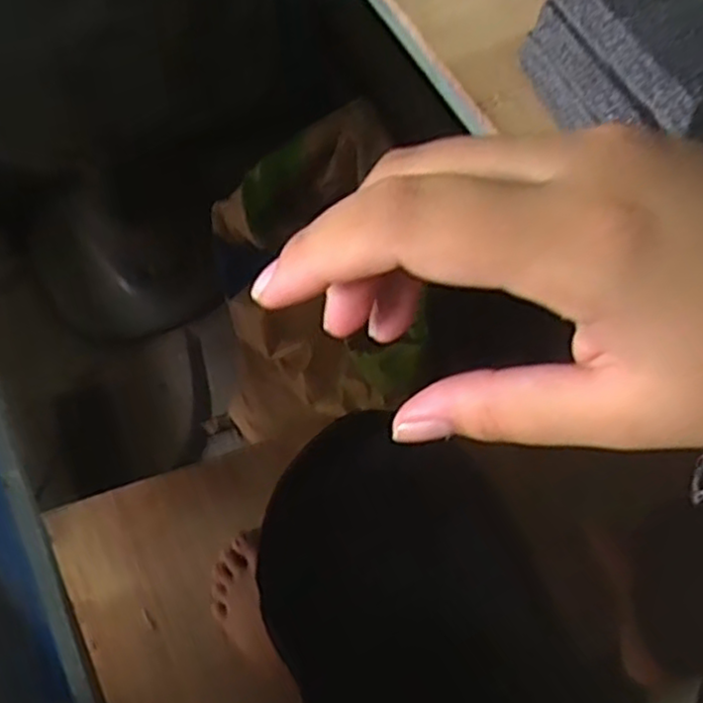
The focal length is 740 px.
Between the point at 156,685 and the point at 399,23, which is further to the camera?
the point at 156,685

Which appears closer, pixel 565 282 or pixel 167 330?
pixel 565 282

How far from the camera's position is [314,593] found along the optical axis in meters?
0.588

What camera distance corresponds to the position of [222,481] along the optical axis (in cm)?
98.3

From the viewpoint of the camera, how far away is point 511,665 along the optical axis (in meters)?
0.525

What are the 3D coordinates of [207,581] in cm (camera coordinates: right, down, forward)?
(-19.0, 30.4, 94.3)

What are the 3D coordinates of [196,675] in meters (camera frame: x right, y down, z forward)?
(-0.200, 0.418, 0.908)

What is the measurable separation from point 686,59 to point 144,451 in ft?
3.337

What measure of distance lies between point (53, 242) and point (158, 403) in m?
0.314

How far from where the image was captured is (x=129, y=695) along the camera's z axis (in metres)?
0.893

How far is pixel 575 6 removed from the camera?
45.3 centimetres

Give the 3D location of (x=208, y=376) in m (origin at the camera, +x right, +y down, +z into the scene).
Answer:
(-0.237, 0.044, 1.217)

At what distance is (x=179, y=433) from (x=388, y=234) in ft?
3.645

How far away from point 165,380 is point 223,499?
1.070 feet

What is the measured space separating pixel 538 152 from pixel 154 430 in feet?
3.725

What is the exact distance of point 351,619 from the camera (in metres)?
0.580

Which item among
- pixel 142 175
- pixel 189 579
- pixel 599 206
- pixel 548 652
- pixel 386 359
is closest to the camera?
pixel 599 206

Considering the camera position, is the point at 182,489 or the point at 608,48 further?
the point at 182,489

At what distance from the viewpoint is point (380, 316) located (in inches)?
9.28

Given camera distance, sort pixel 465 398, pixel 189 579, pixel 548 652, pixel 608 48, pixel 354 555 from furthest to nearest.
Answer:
pixel 189 579 → pixel 354 555 → pixel 548 652 → pixel 608 48 → pixel 465 398

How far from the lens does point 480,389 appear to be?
200 millimetres

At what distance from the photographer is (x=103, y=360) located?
1.244 metres

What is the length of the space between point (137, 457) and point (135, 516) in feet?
0.764
